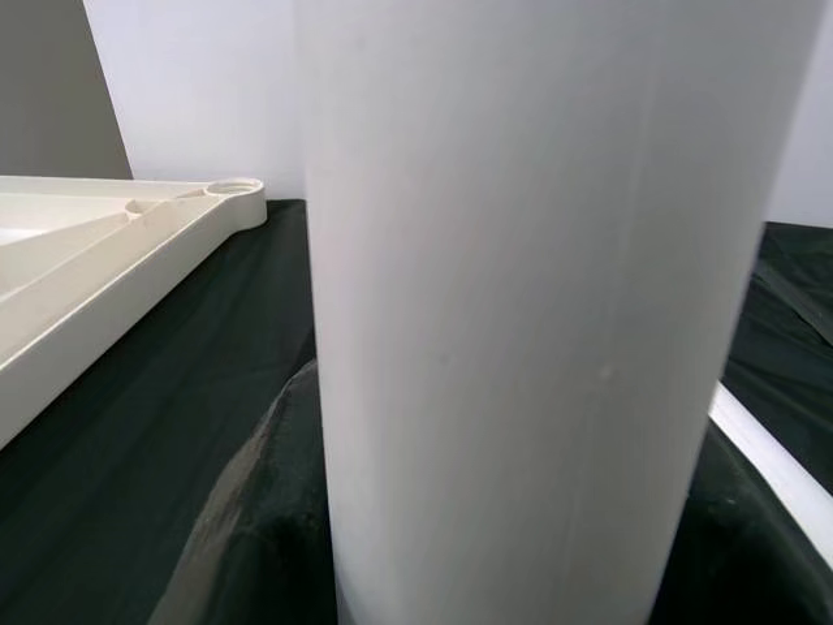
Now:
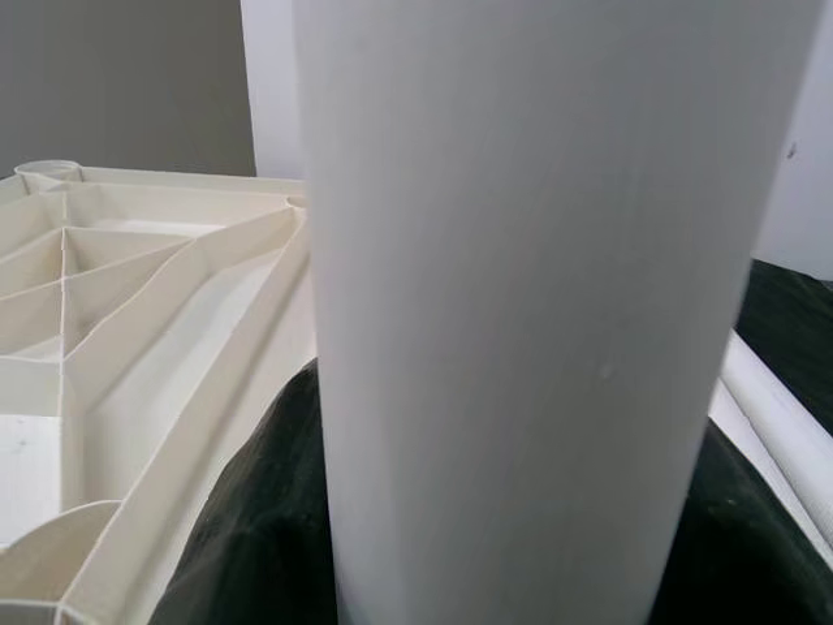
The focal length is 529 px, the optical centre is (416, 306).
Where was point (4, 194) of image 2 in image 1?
out of view
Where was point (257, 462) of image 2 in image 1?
on the gripper
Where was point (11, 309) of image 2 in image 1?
out of view
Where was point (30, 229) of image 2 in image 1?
out of view
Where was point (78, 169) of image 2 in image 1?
out of view
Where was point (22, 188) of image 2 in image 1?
out of view
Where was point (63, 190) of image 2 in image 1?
out of view
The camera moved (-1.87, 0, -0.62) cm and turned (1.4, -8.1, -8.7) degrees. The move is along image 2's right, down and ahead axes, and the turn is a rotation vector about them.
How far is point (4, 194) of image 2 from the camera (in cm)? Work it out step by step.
In image 1: out of view, so can't triangulate
Depth by eye ≈ 40.8 cm
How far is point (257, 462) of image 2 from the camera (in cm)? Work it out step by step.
In image 1: it moves with the camera, so can't triangulate
Depth by eye ≈ 6.2 cm
